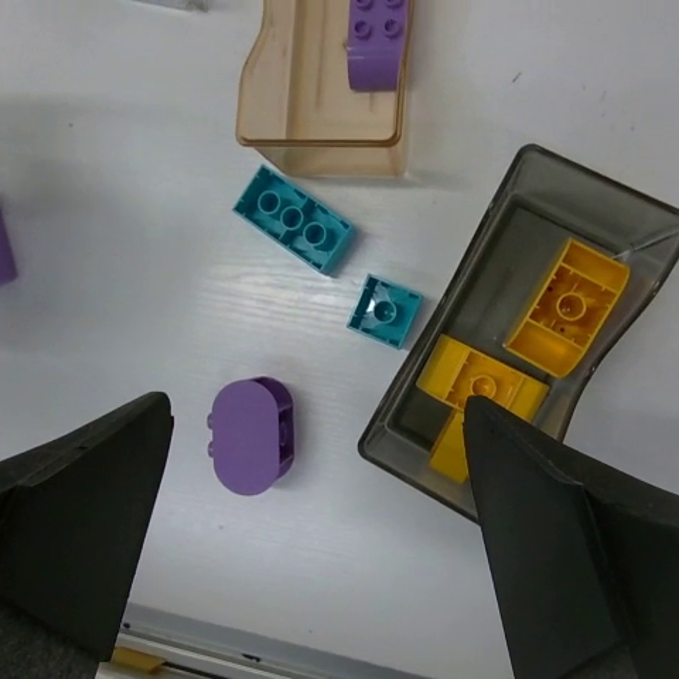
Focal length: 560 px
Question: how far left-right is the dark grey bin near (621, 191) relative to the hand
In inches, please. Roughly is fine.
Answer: 5 inches to the right

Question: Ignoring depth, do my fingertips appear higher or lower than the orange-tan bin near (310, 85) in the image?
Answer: Lower

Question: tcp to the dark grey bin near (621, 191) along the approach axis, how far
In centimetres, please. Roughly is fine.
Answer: 12 centimetres

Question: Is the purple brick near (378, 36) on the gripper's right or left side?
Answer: Right

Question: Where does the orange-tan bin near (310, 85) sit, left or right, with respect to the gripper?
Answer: Left

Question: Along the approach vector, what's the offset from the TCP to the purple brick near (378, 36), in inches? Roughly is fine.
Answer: 9 inches

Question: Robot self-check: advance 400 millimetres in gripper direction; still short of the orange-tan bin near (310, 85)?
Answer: No

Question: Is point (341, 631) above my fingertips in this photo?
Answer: No

